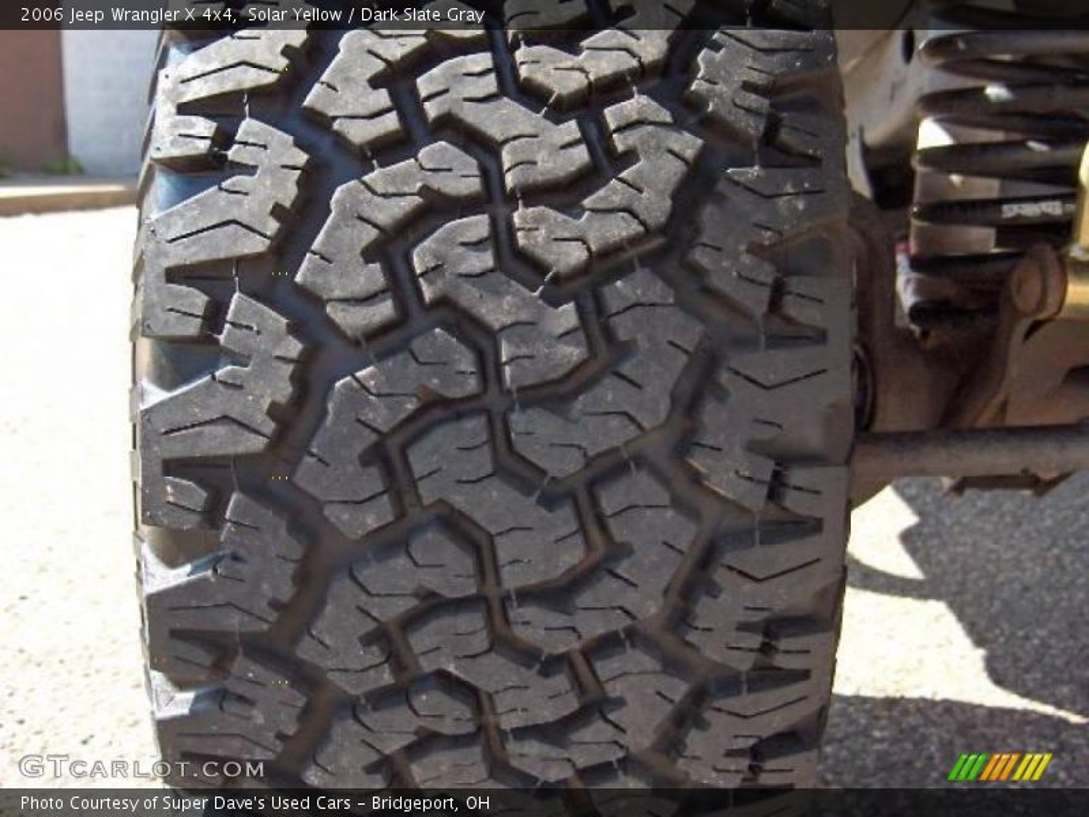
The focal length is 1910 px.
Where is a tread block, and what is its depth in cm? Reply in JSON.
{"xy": [214, 411], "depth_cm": 65.0}
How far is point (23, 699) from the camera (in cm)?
96.3
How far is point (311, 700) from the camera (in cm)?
67.6
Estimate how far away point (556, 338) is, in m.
0.64
